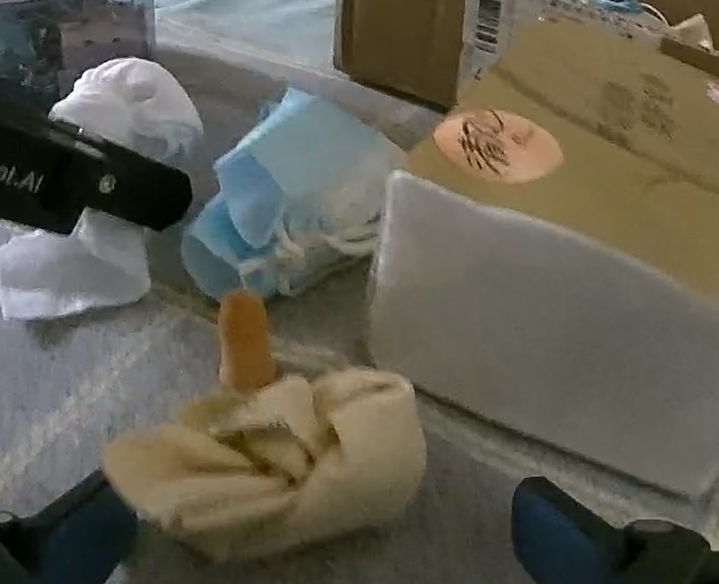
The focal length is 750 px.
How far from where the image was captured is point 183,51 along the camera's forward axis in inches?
12.93

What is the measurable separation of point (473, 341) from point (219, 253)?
69 mm

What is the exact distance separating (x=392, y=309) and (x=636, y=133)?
0.254ft

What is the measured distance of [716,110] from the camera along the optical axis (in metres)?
0.20

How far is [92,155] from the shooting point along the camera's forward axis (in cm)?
14.9

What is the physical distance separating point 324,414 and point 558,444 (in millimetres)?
64

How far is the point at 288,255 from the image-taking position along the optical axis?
19.4 centimetres

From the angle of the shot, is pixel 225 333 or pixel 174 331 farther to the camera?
pixel 174 331

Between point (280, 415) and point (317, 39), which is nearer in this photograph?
point (280, 415)

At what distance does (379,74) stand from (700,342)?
0.664 ft

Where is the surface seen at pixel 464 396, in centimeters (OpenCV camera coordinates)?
(2.6, 2.5, 18.3)

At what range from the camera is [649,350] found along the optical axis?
0.500 feet

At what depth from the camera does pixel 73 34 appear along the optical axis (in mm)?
261

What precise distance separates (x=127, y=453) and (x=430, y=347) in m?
0.08

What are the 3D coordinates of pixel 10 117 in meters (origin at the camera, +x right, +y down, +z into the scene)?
(-0.066, -0.034, 0.132)

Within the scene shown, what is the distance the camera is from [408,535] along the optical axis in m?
0.16

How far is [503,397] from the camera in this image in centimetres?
17.7

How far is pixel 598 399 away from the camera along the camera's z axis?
0.541ft

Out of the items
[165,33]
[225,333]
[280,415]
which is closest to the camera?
[280,415]

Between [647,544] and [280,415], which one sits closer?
[647,544]

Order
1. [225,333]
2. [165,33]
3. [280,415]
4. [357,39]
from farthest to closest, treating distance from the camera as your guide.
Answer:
[165,33] > [357,39] > [225,333] > [280,415]

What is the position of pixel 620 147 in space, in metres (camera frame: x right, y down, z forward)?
(0.063, -0.035, 0.175)

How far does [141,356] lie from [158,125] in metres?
0.07
